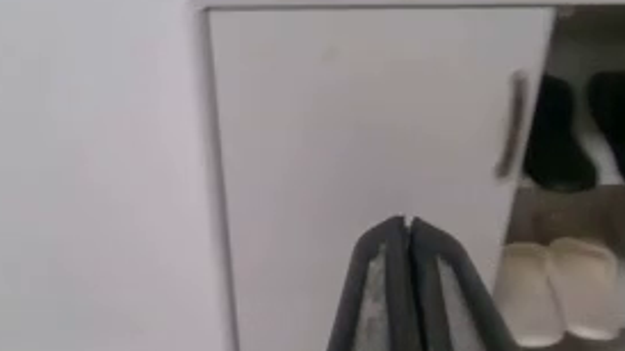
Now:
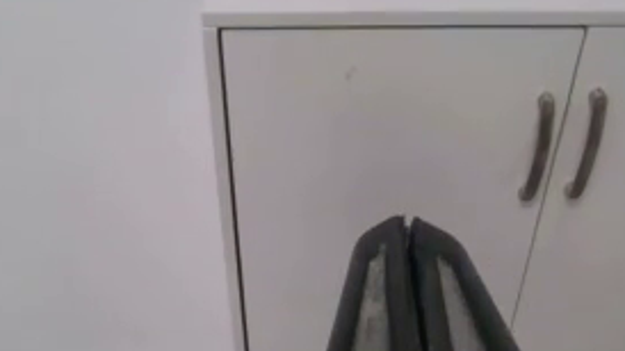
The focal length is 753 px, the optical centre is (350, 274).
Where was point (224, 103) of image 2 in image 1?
[211, 82]
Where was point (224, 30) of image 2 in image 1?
[211, 10]
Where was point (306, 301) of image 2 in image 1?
[292, 278]
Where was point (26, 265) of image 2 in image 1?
[17, 252]
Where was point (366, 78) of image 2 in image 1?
[346, 57]
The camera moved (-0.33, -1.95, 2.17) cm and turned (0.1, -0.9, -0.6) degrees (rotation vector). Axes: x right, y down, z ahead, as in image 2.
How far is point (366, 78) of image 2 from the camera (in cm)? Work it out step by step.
Match in image 1: (346, 57)
Lens distortion: small
Corrected for the turn = (346, 57) rotated by (-0.1, 0.9, 0.6) degrees = (360, 58)
Shift in y = 58 - 78 = -20 px
Pixels from centre = 58 - 274 = -216 px
Depth = (focal length * move down - pixels from centre * move ahead) / shift = (753 * (-1.95) - (-216) * 2.17) / (-20) = (-1468.35 - (-468.72)) / (-20) = -999.63 / (-20) = 50.0 cm
